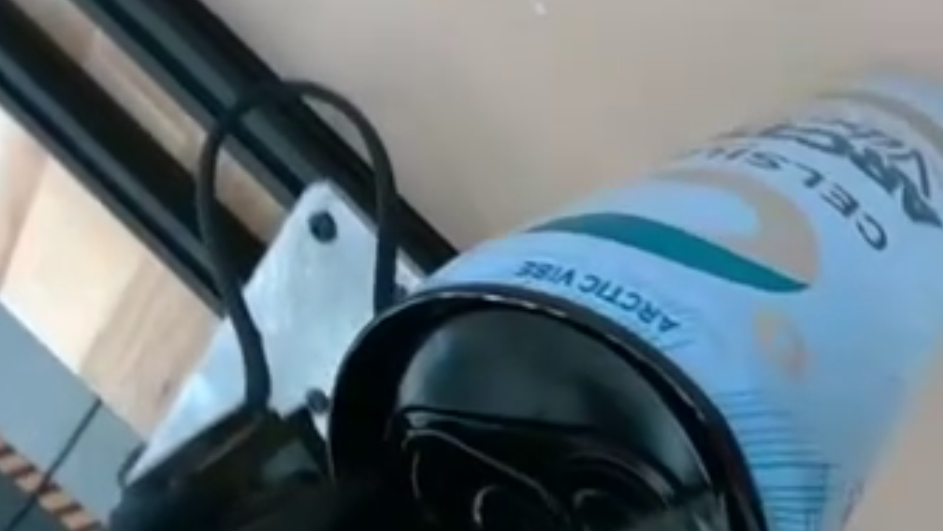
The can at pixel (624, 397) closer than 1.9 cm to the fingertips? No
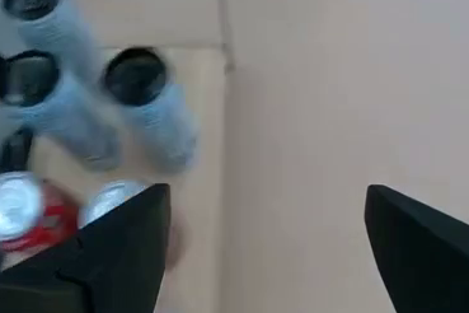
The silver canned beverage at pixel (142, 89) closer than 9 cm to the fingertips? No
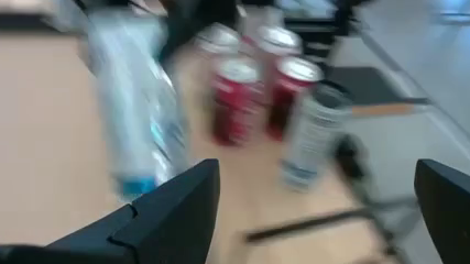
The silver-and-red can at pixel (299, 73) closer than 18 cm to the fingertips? No
